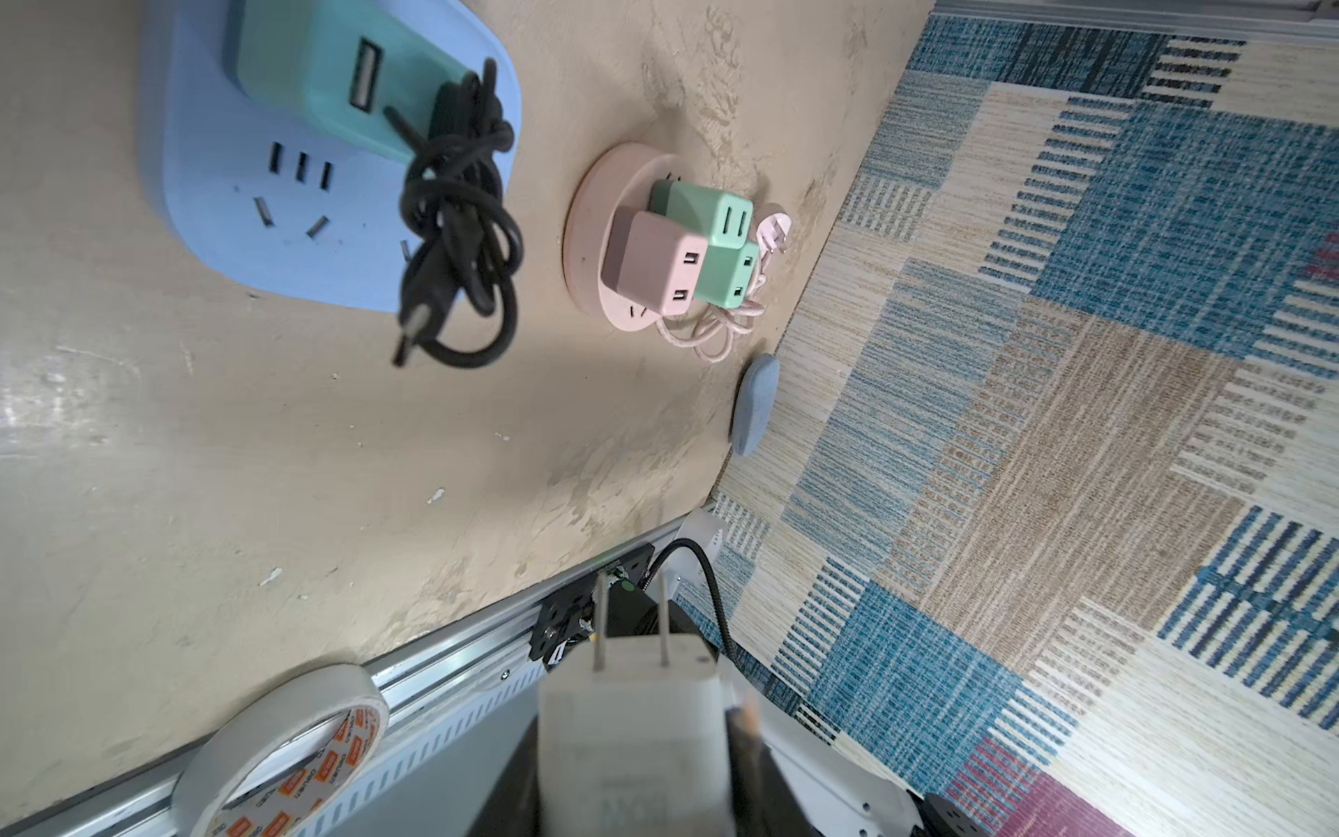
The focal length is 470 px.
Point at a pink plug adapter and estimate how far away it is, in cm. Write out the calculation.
Position in the image: (657, 251)
Edges: (607, 247), (699, 278)
Span in pixels = √((699 - 607)² + (278 - 247)²) = 97 px
Physical span ≈ 5.6 cm
Distance = focal length × physical span / span in pixels = 470 × 5.6 / 97 = 27.1 cm
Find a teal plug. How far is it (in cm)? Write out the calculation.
Position in the image: (708, 210)
Edges: (650, 200), (748, 226)
Span in pixels = √((748 - 650)² + (226 - 200)²) = 101 px
Physical span ≈ 6.0 cm
Distance = focal length × physical span / span in pixels = 470 × 6.0 / 101 = 27.9 cm
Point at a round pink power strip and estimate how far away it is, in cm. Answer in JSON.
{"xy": [621, 178], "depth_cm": 25.1}
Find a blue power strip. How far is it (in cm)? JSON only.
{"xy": [281, 204], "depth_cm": 14.1}
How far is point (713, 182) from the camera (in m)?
0.37
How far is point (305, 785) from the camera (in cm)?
27.2
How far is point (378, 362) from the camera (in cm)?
21.2
